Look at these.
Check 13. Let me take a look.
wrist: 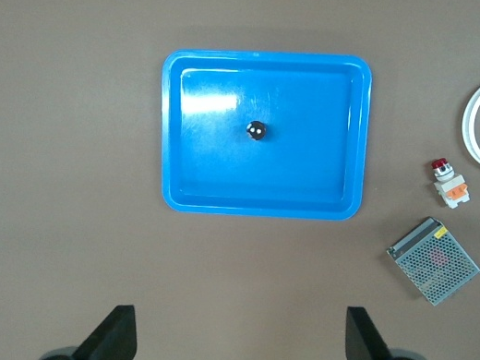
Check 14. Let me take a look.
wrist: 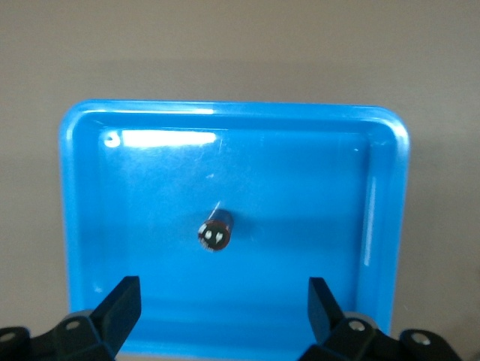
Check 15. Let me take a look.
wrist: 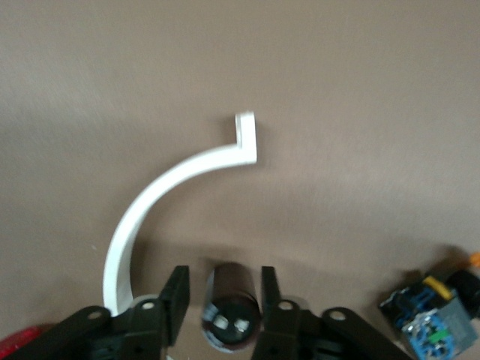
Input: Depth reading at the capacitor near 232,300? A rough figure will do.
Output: 134 millimetres
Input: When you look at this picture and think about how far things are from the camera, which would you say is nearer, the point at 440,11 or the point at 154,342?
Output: the point at 154,342
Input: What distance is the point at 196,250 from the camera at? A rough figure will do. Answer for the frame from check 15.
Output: 177 millimetres
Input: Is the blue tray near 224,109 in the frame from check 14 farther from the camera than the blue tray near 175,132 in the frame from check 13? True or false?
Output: false
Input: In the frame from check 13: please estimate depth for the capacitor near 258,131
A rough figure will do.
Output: 556 millimetres
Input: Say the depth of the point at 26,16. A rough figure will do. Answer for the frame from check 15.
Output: 160 millimetres
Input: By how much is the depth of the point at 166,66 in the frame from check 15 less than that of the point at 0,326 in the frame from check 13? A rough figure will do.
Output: 540 millimetres
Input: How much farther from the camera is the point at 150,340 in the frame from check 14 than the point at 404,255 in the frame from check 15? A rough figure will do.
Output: 122 millimetres
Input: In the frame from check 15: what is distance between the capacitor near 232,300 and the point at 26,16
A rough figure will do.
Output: 188 millimetres
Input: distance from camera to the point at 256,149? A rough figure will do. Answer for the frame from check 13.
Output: 611 millimetres
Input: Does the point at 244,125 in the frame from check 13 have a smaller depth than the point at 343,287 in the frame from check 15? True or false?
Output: false
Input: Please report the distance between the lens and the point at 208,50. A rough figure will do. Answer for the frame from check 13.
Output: 573 millimetres
